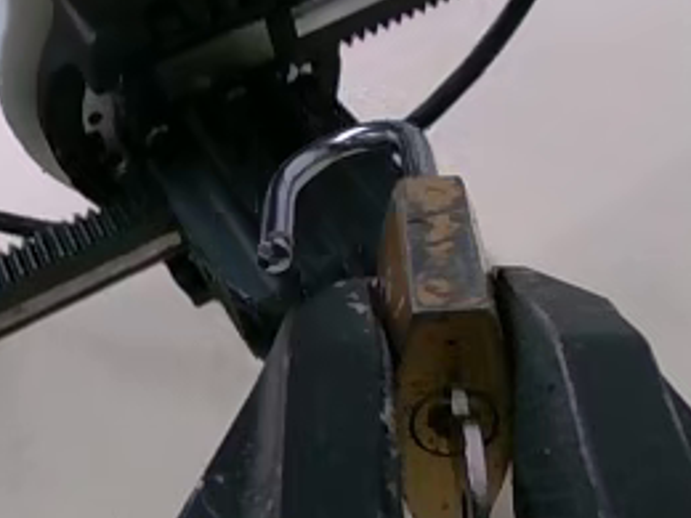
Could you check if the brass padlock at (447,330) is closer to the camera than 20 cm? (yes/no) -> yes
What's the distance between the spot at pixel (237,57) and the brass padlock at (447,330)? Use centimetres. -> It comes to 9.4 cm.
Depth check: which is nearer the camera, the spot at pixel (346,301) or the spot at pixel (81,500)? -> Should be the spot at pixel (346,301).
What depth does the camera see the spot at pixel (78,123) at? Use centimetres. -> Estimated at 18.3 cm.
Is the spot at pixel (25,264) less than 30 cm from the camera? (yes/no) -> yes
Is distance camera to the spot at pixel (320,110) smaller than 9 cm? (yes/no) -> no
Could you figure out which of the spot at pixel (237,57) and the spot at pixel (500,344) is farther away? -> Probably the spot at pixel (237,57).
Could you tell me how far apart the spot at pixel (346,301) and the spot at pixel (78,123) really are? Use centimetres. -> That's roughly 11.0 cm.
